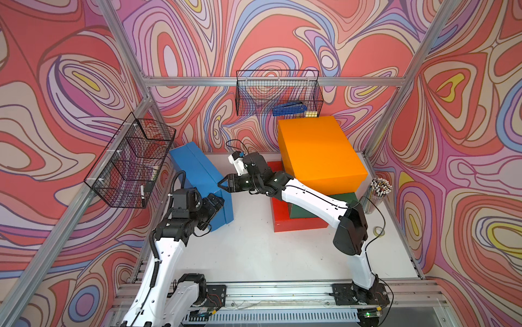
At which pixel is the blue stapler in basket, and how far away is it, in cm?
(282, 109), 83.0 cm
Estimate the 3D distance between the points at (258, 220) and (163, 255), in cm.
52.5
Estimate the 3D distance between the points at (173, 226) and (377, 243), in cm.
85.3
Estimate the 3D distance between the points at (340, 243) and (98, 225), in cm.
78.4
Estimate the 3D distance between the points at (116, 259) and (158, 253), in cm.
44.9
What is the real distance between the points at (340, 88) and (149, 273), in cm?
103.5
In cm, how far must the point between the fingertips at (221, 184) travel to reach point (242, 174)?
11.2
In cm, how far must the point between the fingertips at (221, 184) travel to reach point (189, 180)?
12.6
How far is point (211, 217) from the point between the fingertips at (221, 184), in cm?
13.8
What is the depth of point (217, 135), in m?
1.17
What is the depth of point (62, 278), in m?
0.55
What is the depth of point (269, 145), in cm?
123.4
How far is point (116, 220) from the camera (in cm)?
76.6
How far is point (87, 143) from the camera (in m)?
0.64
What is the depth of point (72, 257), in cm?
58.7
